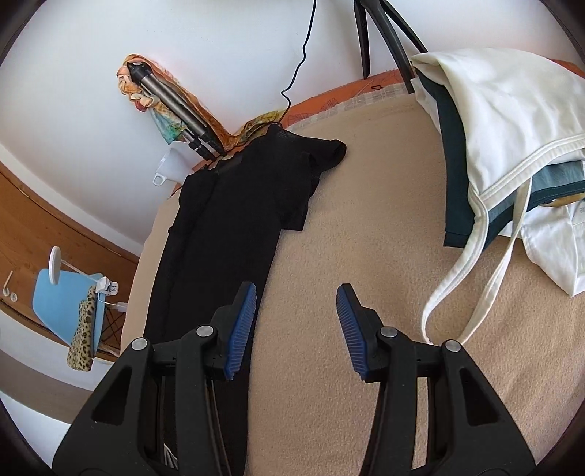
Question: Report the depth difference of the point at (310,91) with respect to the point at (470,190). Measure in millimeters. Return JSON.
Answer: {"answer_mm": 261}

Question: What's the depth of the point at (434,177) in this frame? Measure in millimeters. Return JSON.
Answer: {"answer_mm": 158}

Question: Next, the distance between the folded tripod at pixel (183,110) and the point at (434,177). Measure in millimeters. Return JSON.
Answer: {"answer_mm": 449}

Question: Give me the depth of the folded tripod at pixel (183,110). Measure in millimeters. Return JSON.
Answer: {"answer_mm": 369}

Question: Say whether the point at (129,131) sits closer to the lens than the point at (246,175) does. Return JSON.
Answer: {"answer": false}

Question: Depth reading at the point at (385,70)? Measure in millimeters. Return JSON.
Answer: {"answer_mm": 288}

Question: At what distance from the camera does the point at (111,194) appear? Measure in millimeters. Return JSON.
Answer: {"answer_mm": 824}

